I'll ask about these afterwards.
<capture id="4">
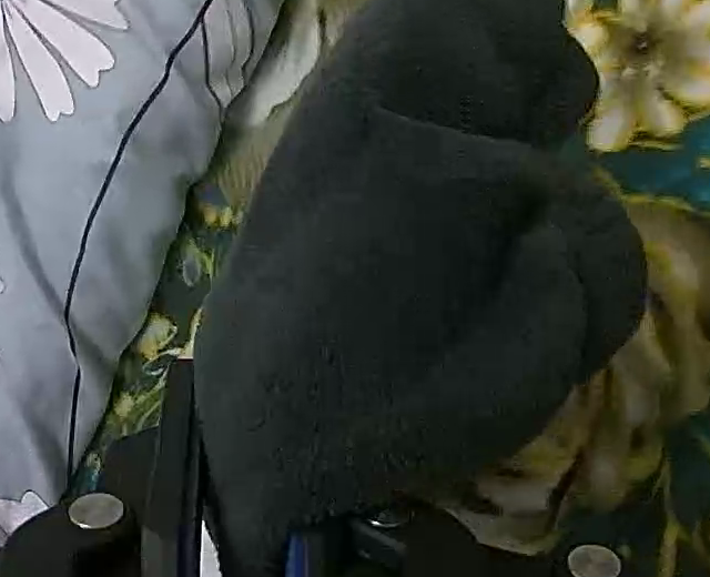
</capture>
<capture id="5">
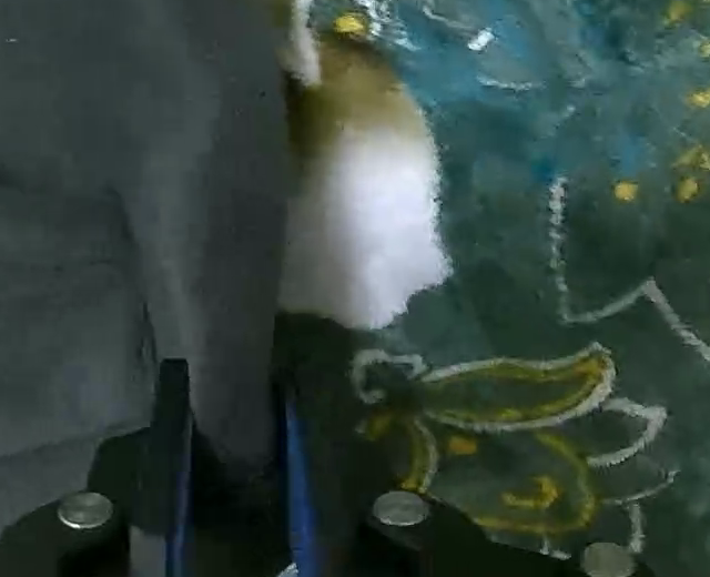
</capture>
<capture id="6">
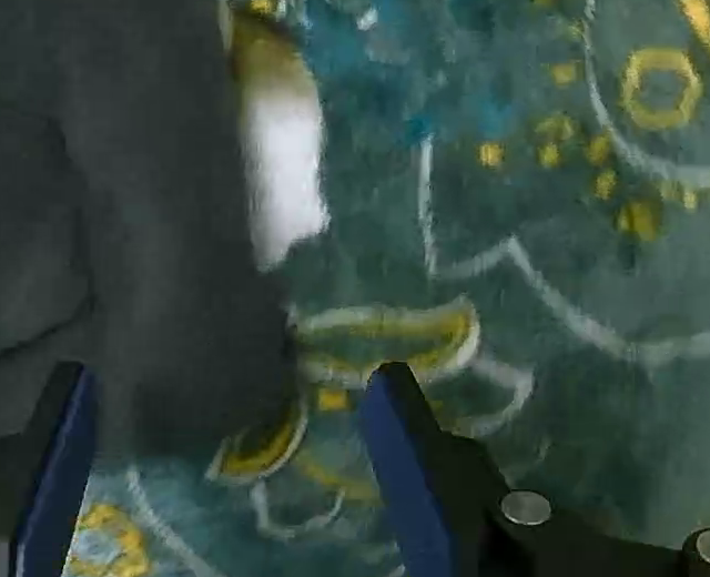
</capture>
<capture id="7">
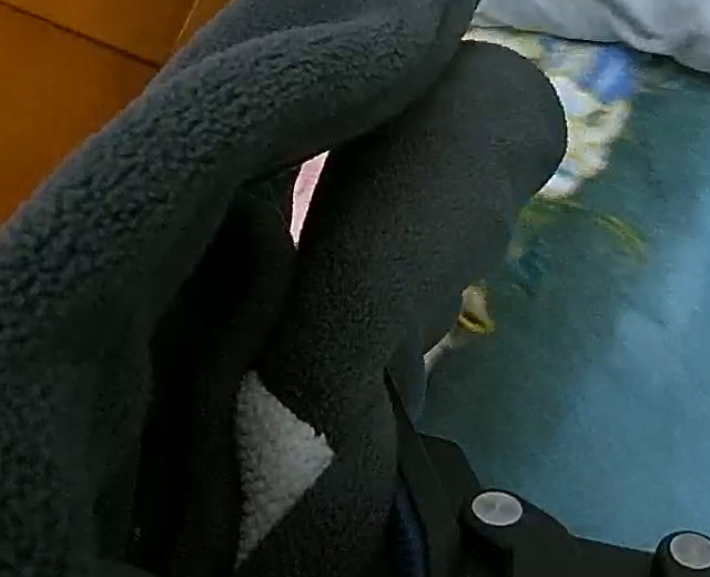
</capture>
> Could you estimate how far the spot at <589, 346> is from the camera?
I'd estimate 47 centimeters.
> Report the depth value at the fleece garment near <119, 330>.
Roughly 7 centimeters.
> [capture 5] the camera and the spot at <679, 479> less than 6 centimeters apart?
nope
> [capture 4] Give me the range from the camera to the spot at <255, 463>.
Roughly 9 centimeters from the viewpoint.
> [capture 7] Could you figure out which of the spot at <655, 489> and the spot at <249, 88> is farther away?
It would be the spot at <655, 489>.
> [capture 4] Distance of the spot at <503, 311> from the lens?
It's 9 centimeters away.
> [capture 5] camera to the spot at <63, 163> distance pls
Depth: 12 centimeters.
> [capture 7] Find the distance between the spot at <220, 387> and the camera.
Roughly 9 centimeters.
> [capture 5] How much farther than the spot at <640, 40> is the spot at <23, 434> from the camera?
Roughly 4 centimeters farther from the camera.
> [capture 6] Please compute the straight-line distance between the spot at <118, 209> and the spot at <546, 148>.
Roughly 9 centimeters in a straight line.
